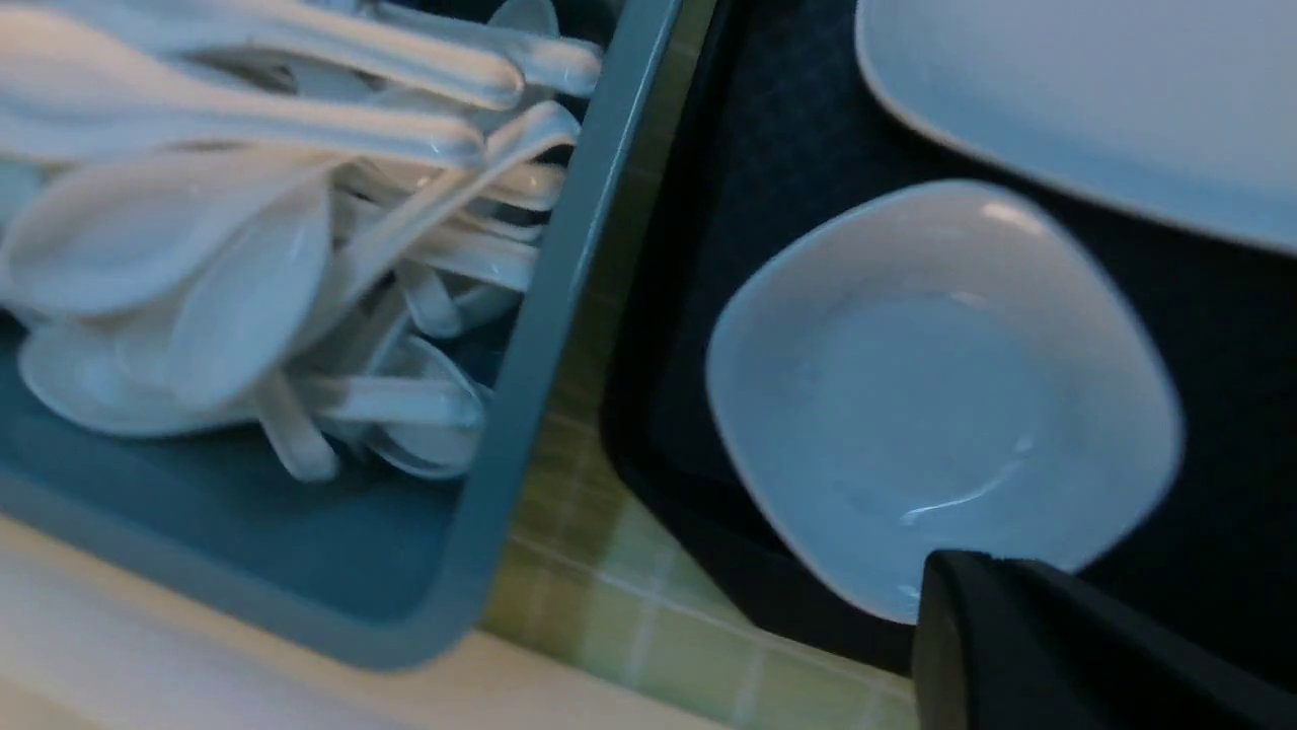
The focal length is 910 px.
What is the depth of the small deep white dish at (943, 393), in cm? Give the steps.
Real size ≈ 12.3 cm
Edges: (762, 509), (1120, 294)
Size in the image = √((1120 − 762)² + (509 − 294)²) = 418 px
Depth = focal length × real size / size in the image = 910 × 12.3 / 418 = 26.8 cm
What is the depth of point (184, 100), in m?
0.271
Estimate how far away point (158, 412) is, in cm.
29.0
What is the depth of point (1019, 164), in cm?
28.7
